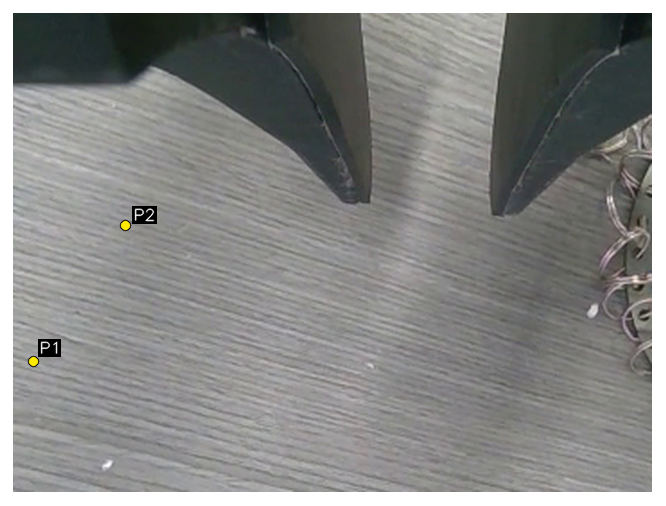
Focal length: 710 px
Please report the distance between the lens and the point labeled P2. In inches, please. 9.1
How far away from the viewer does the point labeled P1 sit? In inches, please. 9.2
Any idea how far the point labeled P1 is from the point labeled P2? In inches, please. 2.0
